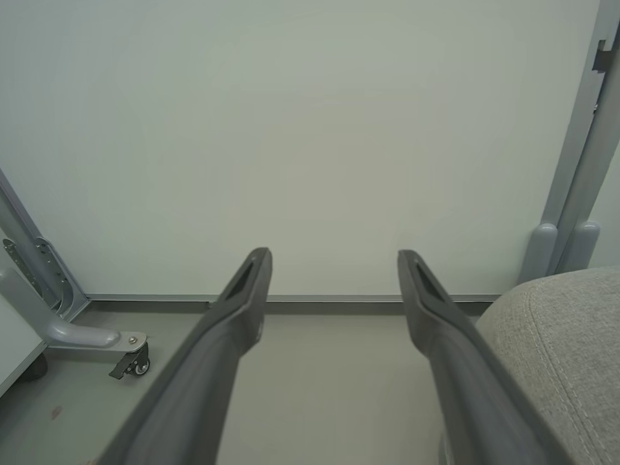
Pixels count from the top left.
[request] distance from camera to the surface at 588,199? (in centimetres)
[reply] 46.6 cm
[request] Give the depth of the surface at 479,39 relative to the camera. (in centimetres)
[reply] 38.0 cm
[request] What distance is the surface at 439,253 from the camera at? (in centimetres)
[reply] 55.8 cm
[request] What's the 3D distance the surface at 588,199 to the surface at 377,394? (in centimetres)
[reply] 46.4 cm
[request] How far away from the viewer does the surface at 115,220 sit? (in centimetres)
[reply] 61.6 cm
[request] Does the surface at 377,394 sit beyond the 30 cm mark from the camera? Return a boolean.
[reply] True
